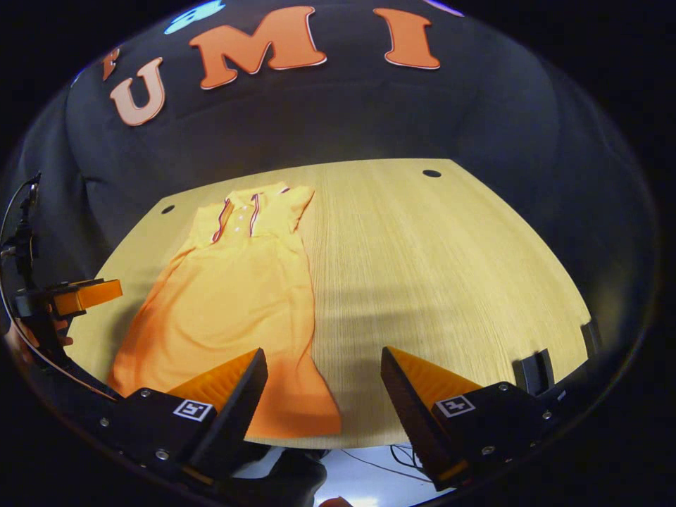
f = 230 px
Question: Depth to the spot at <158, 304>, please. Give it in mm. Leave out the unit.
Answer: 270

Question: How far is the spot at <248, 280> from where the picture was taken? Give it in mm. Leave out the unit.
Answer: 306

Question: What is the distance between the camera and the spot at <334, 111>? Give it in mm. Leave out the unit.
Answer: 513

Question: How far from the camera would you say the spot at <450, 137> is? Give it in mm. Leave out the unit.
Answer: 575

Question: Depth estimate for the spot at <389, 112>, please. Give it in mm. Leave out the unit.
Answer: 516

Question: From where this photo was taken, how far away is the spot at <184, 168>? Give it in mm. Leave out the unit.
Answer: 594

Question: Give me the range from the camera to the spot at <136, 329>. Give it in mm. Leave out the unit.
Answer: 229

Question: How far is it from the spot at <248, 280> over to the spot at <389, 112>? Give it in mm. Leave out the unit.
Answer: 614

